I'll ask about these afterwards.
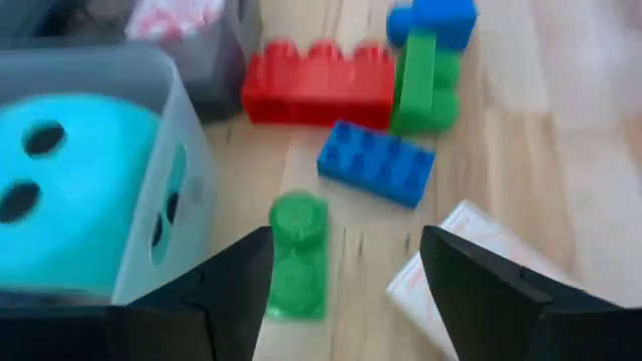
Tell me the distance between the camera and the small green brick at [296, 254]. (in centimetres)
16.9cm
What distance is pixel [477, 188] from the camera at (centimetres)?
20.2cm
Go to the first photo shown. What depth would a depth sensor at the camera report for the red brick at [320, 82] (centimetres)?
20.5cm
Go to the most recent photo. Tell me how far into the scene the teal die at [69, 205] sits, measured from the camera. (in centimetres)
11.8cm
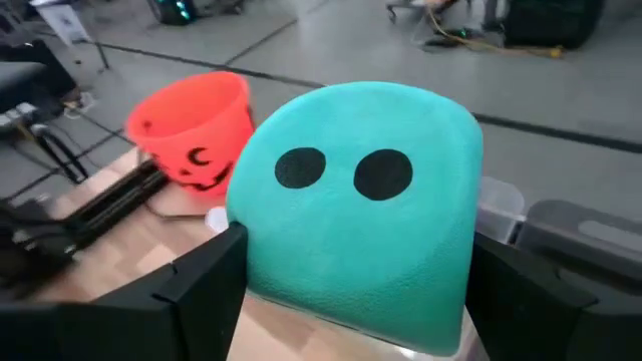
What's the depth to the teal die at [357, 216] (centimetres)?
8.9cm
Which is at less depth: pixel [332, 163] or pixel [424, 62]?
Pixel [332, 163]
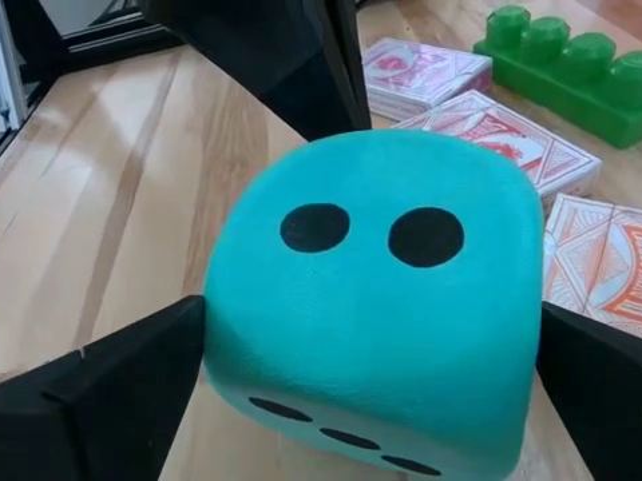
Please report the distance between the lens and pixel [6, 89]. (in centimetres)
40.4cm
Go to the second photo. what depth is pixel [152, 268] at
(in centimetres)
43.9cm
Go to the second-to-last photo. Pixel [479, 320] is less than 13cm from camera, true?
Yes
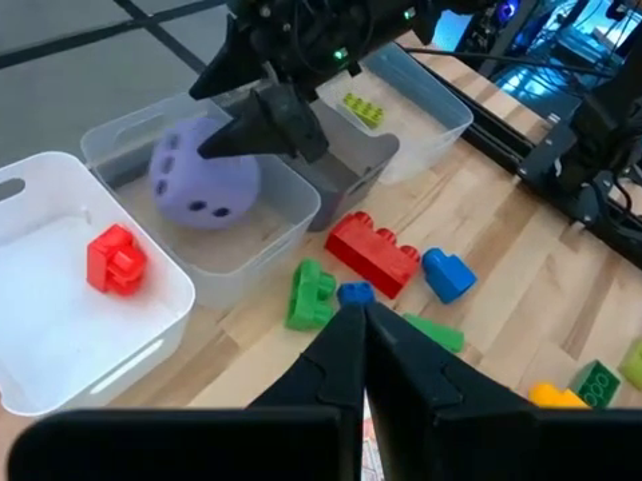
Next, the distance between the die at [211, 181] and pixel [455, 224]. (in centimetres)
32.4cm
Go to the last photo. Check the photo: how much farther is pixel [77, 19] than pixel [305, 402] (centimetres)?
191.1cm
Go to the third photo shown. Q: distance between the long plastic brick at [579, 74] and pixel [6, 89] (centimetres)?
46.5cm
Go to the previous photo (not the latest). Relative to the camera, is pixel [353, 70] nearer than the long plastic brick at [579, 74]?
Yes
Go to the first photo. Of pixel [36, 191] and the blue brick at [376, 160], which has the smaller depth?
Pixel [36, 191]
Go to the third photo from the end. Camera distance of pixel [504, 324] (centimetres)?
7.8cm
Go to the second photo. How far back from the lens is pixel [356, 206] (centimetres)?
9.0cm
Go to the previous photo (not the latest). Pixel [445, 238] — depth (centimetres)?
9.2cm
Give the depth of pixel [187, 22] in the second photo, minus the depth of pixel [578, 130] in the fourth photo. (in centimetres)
387.0cm
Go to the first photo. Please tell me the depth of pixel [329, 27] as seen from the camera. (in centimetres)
27.1cm
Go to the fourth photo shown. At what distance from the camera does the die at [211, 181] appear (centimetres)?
37.5cm
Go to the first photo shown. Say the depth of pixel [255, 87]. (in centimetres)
20.7cm
